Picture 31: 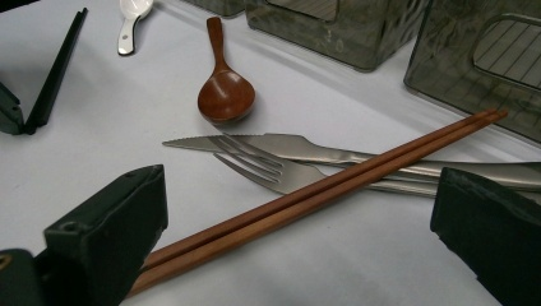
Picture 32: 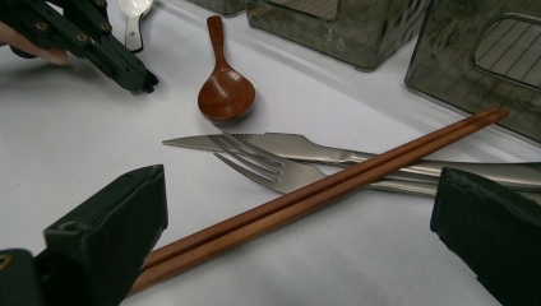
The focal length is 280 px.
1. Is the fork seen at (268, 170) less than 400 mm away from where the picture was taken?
yes
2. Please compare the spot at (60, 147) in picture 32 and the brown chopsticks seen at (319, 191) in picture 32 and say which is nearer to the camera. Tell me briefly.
The brown chopsticks seen at (319, 191) in picture 32, it seems.
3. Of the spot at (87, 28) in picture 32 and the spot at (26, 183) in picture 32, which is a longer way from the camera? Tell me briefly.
The spot at (87, 28) in picture 32 is deeper.
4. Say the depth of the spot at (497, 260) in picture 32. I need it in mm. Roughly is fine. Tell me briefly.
Depth: 67 mm.
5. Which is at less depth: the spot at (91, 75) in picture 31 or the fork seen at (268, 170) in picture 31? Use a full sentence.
The fork seen at (268, 170) in picture 31 is nearer the lens.
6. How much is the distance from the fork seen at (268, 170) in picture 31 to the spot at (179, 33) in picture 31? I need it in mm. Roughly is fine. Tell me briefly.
Close to 217 mm.
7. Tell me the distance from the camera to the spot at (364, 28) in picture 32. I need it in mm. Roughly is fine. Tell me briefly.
197 mm from the camera.
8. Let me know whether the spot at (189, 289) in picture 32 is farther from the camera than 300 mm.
no
